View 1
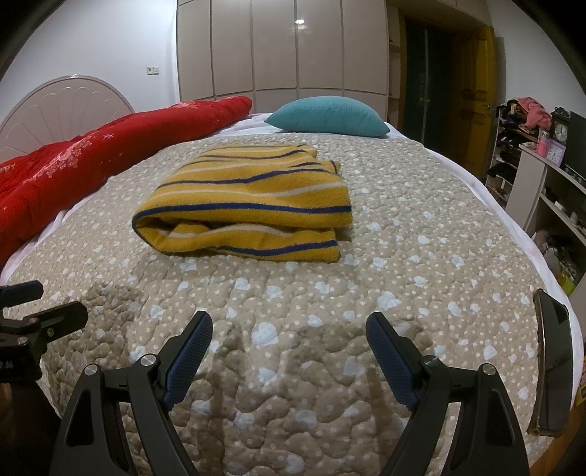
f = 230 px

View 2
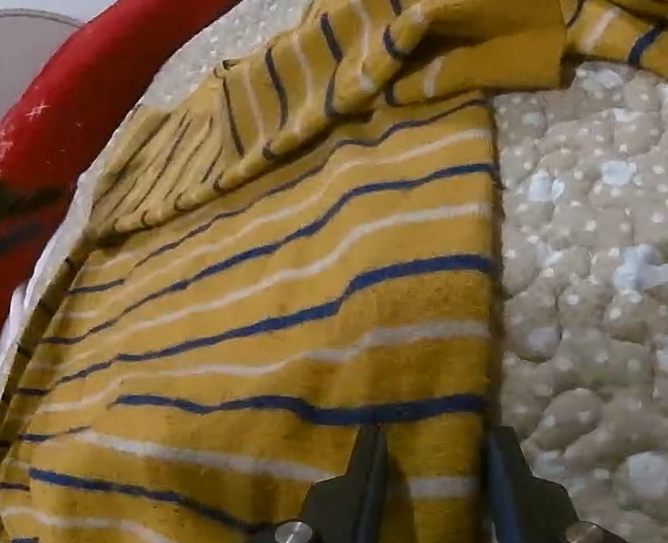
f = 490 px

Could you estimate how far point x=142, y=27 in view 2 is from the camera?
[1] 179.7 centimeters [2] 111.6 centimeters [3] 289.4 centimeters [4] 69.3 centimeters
4
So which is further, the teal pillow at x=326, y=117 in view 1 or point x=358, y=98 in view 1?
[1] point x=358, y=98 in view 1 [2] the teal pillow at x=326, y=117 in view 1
1
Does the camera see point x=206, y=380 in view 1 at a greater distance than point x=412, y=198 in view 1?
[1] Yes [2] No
2
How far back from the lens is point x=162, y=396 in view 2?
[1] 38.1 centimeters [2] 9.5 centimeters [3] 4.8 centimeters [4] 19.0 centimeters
4
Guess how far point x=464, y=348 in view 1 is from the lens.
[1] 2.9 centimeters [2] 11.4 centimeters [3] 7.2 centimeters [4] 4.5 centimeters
2
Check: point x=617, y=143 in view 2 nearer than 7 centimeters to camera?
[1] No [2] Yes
1
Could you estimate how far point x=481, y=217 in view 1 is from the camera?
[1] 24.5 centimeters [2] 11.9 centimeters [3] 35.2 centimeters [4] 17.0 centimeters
1
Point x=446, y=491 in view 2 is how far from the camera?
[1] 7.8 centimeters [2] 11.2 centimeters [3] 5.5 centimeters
2
